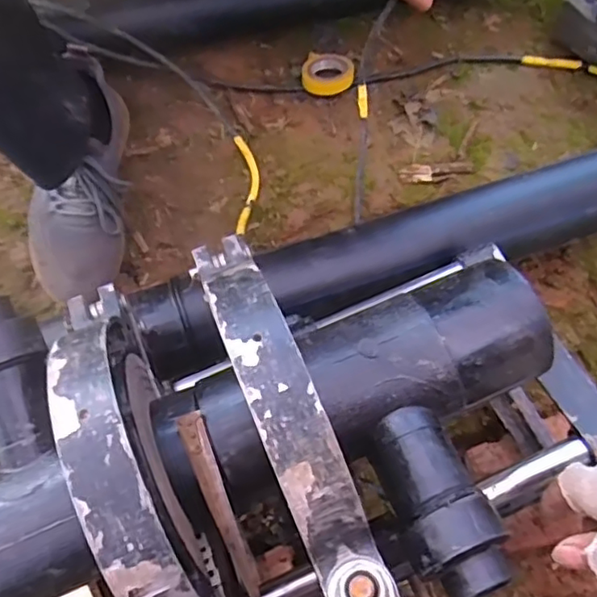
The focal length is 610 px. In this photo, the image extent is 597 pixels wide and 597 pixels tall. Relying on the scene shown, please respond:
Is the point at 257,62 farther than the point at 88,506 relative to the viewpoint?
Yes

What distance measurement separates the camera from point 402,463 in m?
0.378

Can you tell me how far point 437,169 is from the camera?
0.757m

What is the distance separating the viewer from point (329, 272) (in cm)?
58.0

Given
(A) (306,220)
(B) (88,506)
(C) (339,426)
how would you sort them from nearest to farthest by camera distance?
(B) (88,506) < (C) (339,426) < (A) (306,220)

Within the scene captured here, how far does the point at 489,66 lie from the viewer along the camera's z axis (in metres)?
0.824

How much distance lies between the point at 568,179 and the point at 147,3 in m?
0.513

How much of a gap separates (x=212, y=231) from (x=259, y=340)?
430 millimetres

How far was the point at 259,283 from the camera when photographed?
358 millimetres

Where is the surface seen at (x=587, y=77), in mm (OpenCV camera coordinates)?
(388, -296, 825)

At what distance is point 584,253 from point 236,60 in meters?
0.507

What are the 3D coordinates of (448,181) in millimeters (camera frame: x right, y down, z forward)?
(186, -144, 759)

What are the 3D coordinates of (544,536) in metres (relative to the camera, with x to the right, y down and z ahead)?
(0.234, 0.226, 0.585)

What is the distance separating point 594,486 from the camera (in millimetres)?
390

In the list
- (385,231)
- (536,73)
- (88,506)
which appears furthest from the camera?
(536,73)

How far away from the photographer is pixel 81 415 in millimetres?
320

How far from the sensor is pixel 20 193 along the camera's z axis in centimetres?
73.6

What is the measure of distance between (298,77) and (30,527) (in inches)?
25.49

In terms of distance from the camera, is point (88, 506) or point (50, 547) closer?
point (88, 506)

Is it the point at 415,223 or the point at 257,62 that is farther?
the point at 257,62

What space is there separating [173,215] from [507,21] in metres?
0.550

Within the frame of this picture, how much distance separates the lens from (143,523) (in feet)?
0.998

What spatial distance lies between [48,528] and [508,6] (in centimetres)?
89.1
